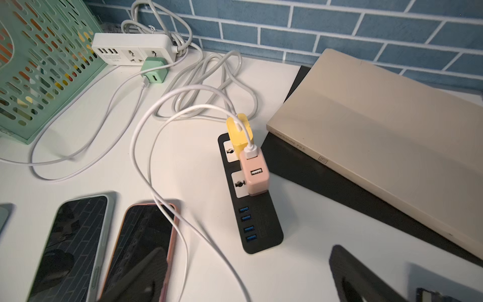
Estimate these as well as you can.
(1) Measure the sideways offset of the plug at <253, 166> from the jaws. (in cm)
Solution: Maybe 1.1 cm to the right.
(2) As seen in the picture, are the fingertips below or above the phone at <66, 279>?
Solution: The fingertips appear above the phone at <66, 279> in the picture.
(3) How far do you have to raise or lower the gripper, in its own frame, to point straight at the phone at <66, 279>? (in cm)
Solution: Move the gripper 13.1 cm down.
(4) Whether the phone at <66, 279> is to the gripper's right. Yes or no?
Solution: no
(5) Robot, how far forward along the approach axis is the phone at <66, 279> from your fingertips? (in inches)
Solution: About 2.3 in along the axis.
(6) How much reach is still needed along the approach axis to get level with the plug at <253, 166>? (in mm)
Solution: That'd be 99 mm.
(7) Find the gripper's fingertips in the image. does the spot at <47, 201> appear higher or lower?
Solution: The spot at <47, 201> is higher in the image.
